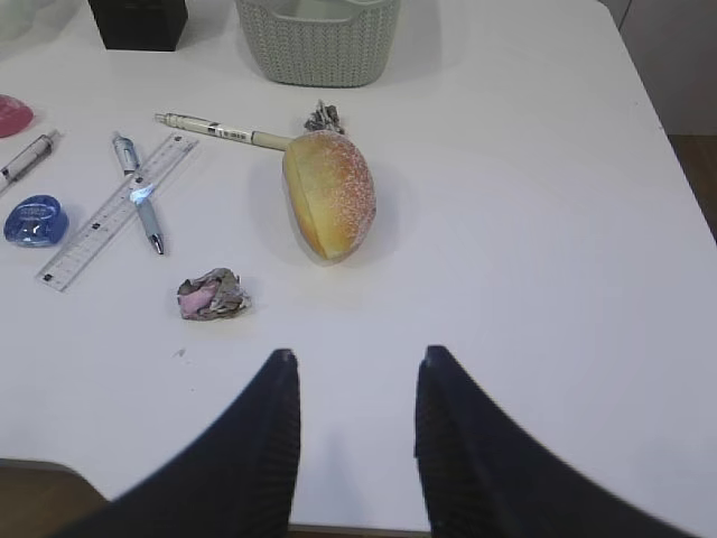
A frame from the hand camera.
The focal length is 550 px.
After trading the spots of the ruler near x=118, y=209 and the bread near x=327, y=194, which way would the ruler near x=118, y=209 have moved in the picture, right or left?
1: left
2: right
2
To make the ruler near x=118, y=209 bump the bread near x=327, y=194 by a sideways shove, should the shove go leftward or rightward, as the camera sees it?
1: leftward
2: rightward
2
